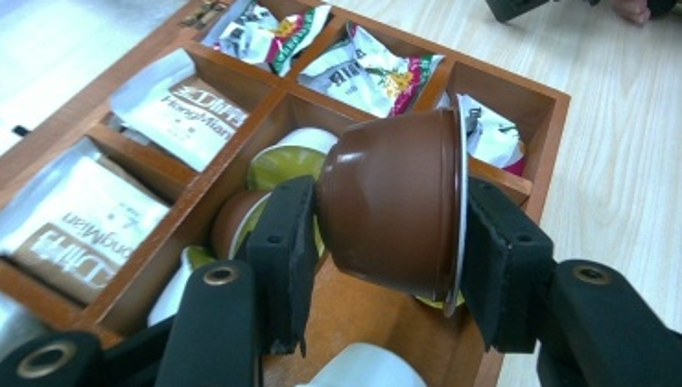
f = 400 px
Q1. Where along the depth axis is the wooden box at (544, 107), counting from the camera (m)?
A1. roughly 0.201 m

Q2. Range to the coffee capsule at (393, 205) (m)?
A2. roughly 0.087 m

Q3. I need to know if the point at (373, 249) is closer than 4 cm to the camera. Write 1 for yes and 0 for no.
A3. 0

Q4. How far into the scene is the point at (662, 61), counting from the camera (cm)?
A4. roughly 29.3 cm

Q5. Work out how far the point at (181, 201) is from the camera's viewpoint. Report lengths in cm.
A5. roughly 15.7 cm

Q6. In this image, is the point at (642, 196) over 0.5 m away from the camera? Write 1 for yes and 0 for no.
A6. 0

